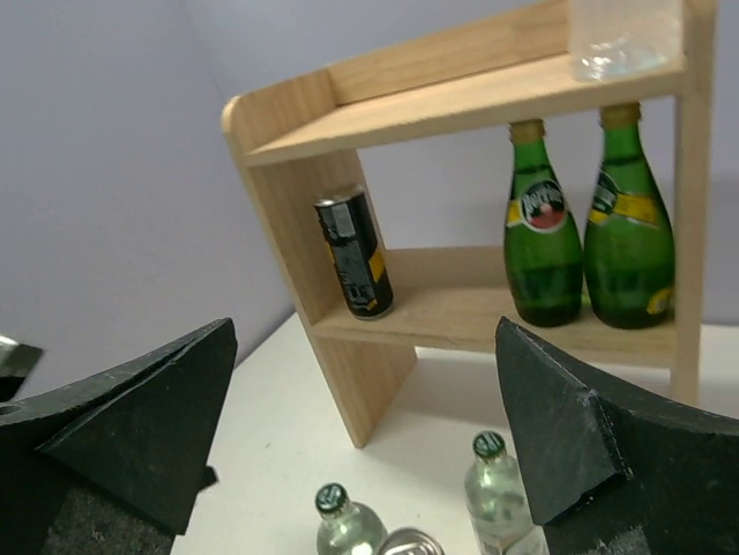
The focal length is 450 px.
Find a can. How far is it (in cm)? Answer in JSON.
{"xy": [342, 208], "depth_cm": 46.7}
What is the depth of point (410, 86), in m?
0.530
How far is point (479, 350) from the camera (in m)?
0.441
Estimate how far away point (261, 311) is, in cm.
99.3
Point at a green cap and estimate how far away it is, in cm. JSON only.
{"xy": [489, 444], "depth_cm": 38.2}
